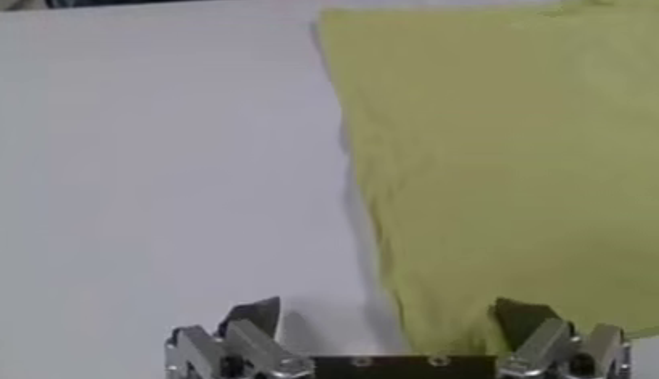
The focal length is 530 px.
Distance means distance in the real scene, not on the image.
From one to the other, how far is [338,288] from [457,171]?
11.4cm

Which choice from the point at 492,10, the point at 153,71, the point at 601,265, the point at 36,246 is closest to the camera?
the point at 601,265

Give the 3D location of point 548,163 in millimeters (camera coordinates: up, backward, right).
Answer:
(17, -322, 137)

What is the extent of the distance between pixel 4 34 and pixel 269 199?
40.5 centimetres

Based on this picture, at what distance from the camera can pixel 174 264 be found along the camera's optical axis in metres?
0.273

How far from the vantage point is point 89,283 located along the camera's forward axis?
26.5 cm

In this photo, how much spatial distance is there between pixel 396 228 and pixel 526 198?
0.080m

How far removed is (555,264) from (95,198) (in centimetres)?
26.0

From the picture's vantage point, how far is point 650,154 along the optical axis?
32.4 centimetres

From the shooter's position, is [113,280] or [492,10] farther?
[492,10]

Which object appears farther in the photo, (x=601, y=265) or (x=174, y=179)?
(x=174, y=179)

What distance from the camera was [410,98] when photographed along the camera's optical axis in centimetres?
39.4

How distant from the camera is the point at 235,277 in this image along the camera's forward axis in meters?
0.263

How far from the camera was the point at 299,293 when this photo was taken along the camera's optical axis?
254 mm

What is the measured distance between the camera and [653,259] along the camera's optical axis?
0.256 meters

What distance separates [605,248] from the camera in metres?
0.263

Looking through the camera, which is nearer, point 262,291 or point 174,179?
point 262,291

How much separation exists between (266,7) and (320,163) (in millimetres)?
304

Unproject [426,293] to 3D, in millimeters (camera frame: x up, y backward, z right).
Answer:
(-48, -246, 46)

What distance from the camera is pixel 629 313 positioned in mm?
231

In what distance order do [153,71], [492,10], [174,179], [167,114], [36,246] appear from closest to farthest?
[36,246] < [174,179] < [167,114] < [153,71] < [492,10]

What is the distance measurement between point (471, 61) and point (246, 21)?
0.777ft

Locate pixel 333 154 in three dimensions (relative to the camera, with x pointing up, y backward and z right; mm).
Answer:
(23, -346, 3)
